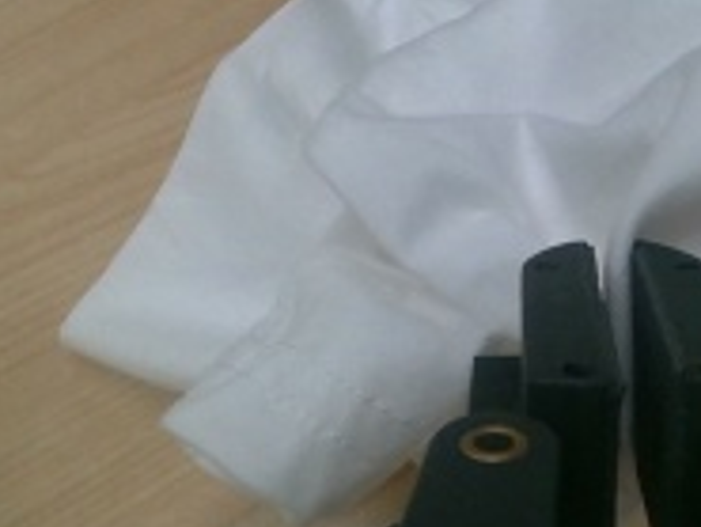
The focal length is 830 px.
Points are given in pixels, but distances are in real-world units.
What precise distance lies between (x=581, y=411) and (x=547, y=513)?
0.053 ft

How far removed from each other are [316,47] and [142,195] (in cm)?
5.0

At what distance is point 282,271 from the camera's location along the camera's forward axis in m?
0.167

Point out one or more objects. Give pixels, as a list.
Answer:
- sleeve [270, 362]

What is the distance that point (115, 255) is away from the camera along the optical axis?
7.35 inches

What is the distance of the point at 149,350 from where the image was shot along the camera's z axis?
0.550 feet

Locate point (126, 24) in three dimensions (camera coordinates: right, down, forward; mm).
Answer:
(-54, -60, 221)

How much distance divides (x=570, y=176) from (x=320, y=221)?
2.11 inches

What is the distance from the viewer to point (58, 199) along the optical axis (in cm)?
20.0

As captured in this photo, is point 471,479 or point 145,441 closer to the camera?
point 471,479

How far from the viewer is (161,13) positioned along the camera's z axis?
0.719 ft

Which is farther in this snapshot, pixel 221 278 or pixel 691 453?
pixel 221 278

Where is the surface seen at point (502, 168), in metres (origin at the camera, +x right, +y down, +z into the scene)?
(0.027, -0.017, 0.146)

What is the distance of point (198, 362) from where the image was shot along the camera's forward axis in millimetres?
161

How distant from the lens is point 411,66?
0.174 metres

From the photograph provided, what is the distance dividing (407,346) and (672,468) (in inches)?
2.27

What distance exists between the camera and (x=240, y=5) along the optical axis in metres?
0.212

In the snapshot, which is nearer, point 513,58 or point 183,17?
point 513,58
